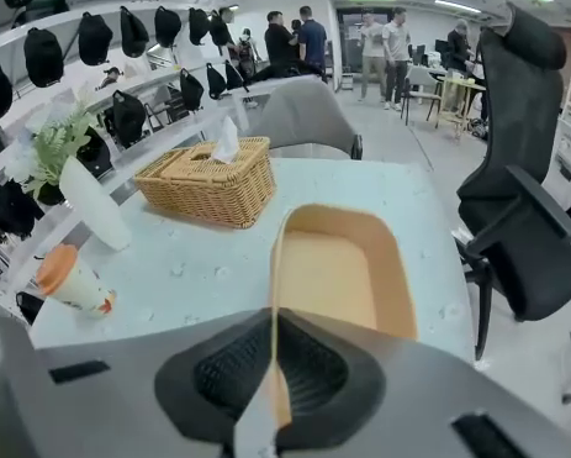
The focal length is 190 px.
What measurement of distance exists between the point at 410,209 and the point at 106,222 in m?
0.545

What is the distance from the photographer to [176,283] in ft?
0.828

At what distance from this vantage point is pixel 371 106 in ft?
9.609

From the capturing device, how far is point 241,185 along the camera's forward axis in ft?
0.843

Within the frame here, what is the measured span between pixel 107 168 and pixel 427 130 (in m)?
3.317

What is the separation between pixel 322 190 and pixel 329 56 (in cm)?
533.9

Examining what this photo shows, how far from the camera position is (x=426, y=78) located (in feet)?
6.094

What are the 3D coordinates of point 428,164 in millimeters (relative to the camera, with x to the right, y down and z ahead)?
(1415, -611, 1528)

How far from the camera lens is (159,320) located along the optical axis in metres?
0.215

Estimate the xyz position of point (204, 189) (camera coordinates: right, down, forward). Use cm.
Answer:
(-12.3, -5.9, 26.2)

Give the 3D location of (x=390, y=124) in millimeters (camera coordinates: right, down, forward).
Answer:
(1548, -1507, 2298)

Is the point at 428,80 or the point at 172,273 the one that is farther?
the point at 428,80

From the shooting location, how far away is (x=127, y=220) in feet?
1.264

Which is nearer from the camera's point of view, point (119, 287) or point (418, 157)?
point (119, 287)

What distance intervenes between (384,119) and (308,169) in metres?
2.995

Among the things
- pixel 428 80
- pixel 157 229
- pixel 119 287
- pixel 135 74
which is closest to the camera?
pixel 119 287

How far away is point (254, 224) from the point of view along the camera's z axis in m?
0.307

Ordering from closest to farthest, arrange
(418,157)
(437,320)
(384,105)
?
1. (437,320)
2. (418,157)
3. (384,105)

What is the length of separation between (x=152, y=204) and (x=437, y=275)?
56.5cm

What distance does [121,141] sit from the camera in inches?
26.21

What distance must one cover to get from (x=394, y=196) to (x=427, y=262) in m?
0.131

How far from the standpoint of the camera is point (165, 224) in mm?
350

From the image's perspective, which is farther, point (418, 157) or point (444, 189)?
point (418, 157)
